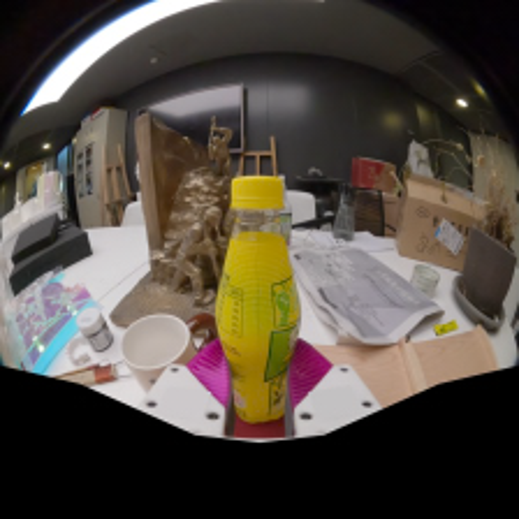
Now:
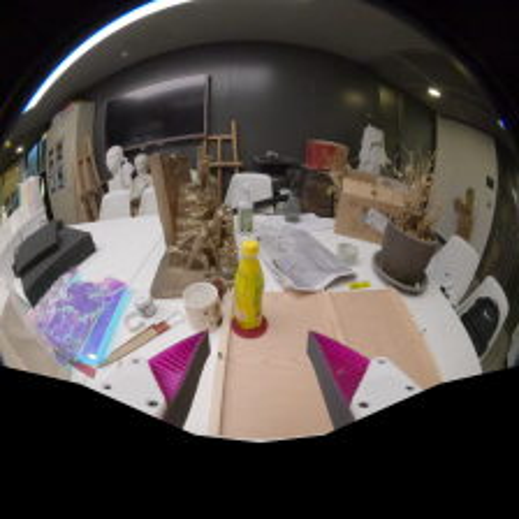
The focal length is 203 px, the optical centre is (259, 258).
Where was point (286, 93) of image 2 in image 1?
[326, 108]
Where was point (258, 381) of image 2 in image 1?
out of view
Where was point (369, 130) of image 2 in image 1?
[414, 147]
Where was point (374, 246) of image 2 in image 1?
[449, 272]
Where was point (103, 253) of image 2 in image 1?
[95, 258]
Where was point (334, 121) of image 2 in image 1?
[378, 139]
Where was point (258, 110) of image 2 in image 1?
[298, 125]
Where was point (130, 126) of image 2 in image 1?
hidden
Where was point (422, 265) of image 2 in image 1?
[507, 288]
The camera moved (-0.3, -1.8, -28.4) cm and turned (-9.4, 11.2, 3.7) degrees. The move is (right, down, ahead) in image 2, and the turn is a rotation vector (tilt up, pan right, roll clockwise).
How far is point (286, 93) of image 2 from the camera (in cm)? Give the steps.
Same point in image 1: (326, 108)
Lens distortion: too large to triangulate
Estimated depth ≈ 181.0 cm
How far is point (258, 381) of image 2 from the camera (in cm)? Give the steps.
Same point in image 1: out of view, so can't triangulate
Estimated depth ≈ 36.1 cm
